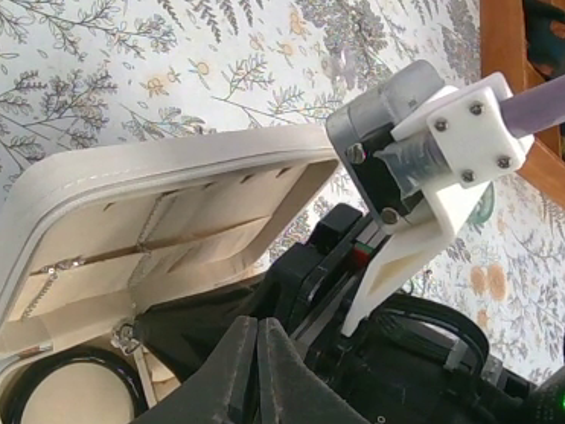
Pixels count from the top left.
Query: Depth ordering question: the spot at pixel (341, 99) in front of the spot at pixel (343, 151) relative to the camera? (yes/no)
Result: No.
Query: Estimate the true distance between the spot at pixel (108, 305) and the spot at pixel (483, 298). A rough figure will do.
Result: Estimated: 43 cm.
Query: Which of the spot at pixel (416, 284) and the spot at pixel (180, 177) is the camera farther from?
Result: The spot at pixel (416, 284) is farther.
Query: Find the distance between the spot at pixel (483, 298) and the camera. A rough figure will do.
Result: It's about 59 cm away.
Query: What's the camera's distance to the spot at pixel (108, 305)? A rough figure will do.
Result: Somewhere near 27 cm.
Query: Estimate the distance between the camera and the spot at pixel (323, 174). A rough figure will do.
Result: Depth: 29 cm.
